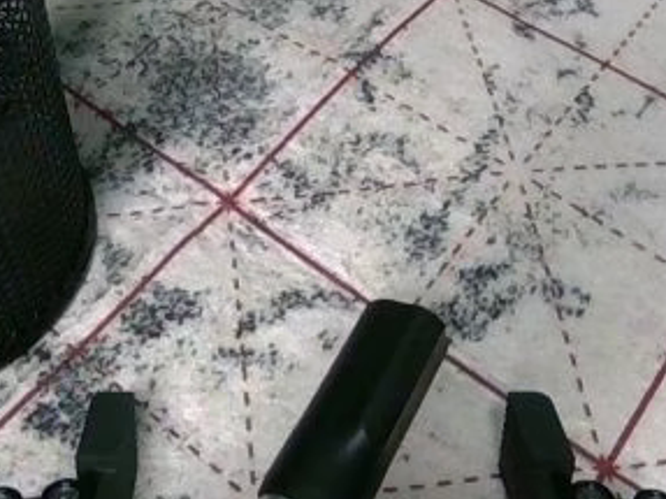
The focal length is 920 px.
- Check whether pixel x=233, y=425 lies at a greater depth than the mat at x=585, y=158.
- no
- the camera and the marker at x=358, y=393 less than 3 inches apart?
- no
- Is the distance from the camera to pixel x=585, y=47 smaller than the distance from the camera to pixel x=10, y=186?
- no
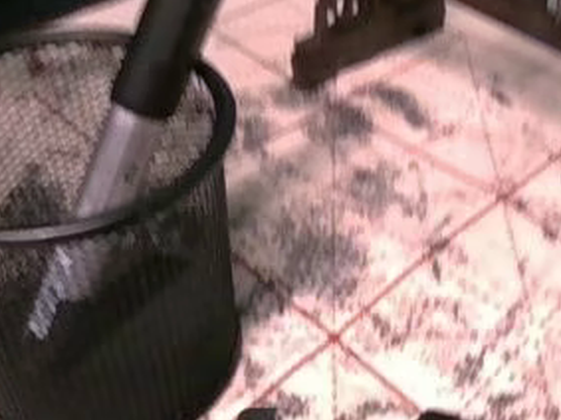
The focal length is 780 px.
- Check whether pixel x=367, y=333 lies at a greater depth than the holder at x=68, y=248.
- yes
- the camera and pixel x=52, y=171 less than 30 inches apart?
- yes
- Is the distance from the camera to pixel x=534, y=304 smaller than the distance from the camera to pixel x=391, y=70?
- yes
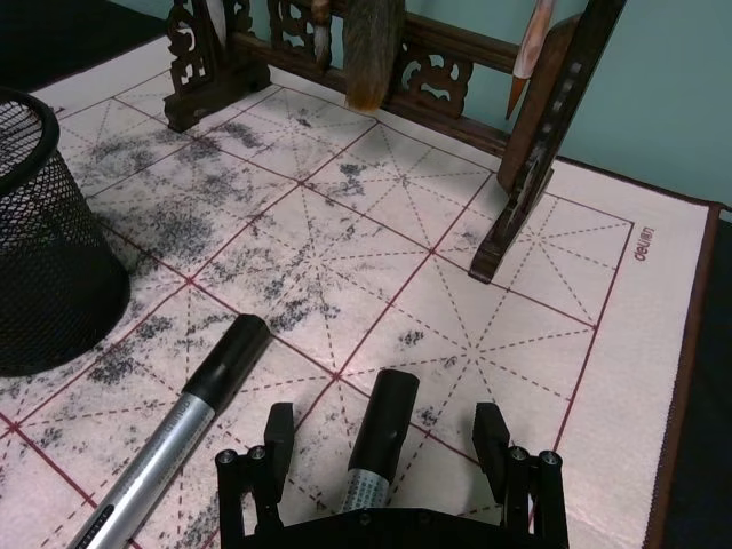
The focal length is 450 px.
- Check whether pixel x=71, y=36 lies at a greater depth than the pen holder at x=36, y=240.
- yes
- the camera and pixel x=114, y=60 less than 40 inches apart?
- yes
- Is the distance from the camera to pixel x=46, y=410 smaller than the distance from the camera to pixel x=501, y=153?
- yes
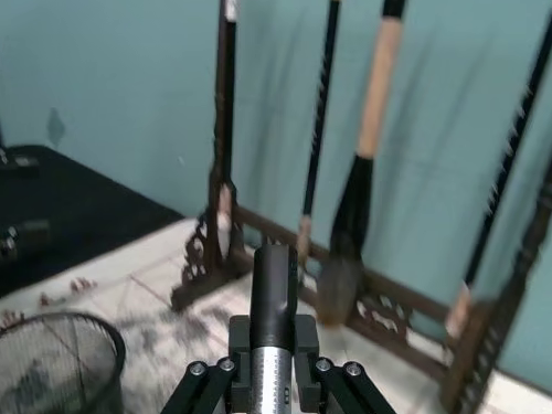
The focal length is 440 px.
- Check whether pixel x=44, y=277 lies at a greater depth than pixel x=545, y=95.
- yes
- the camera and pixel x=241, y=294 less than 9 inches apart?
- no
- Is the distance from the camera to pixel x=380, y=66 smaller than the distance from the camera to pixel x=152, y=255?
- yes
